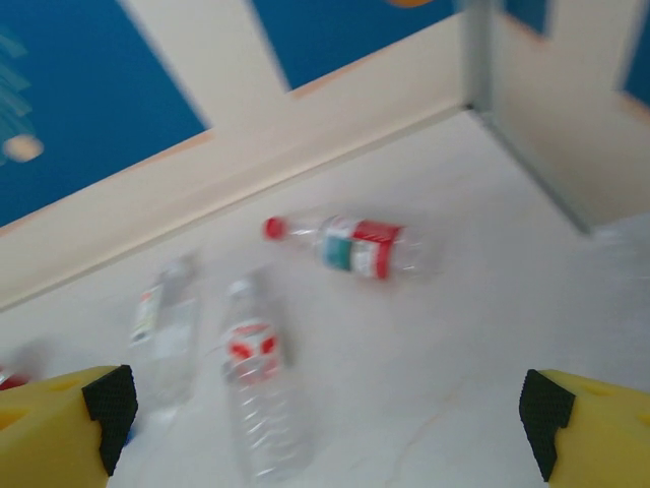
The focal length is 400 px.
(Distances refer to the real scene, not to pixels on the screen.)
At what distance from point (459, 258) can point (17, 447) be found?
1.487 ft

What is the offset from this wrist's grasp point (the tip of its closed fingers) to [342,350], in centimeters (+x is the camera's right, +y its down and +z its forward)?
(2.1, 8.5, 35.2)

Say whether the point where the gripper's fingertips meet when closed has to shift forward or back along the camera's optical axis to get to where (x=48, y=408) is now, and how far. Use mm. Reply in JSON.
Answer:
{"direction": "back", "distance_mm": 24}

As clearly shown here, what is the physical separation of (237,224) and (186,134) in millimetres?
150

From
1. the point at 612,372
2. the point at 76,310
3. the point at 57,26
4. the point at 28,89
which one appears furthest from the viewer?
the point at 76,310

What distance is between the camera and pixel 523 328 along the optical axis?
396 mm

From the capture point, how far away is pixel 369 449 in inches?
14.93

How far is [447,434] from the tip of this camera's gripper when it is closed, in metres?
0.326

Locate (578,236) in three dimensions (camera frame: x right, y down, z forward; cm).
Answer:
(27.9, -0.8, 43.3)

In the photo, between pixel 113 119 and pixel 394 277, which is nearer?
pixel 394 277

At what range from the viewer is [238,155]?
0.610m

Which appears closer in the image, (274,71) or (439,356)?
(439,356)

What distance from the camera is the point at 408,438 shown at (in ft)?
1.224

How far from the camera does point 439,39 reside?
0.552m

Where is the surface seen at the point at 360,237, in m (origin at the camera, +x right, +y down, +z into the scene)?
(0.042, -0.008, 0.455)

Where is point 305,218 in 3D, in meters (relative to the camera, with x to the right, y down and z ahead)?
(-0.025, -0.036, 0.562)

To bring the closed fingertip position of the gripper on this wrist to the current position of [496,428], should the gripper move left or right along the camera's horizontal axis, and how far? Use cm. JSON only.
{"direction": "right", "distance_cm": 15.4}

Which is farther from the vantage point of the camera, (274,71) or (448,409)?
(274,71)

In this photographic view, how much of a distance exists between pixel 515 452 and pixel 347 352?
182mm

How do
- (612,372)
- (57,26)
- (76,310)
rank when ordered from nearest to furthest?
1. (612,372)
2. (57,26)
3. (76,310)

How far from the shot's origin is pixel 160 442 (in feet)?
1.485

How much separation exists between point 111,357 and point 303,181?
378 mm

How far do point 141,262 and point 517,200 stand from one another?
1.845ft

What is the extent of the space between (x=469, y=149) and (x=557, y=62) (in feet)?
0.489

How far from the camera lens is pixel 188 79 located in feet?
1.674

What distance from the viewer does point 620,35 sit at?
341 millimetres

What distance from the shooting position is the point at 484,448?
349mm
